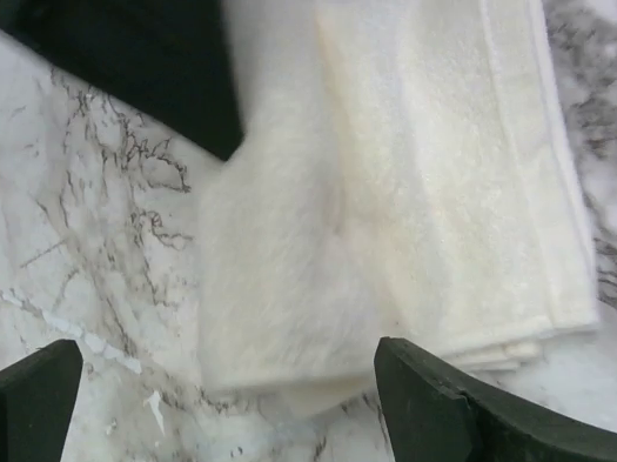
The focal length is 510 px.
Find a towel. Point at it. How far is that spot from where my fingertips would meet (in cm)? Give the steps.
Where the fingertips would meet: pixel (228, 348), depth ≈ 14.9 cm
Towel: pixel (395, 226), depth ≈ 20.2 cm
Ahead = object depth - fingertip depth = 20.2 - 14.9 = 5.3 cm
Right of the fingertips ≈ 6.4 cm
Down from the fingertips ≈ -4.2 cm
Straight-line distance = √(ahead² + right² + down²) = √(5.3² + 6.4² + (-4.2)²) = 9.3 cm
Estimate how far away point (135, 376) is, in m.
0.239
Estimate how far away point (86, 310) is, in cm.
25.1
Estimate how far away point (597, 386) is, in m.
0.188
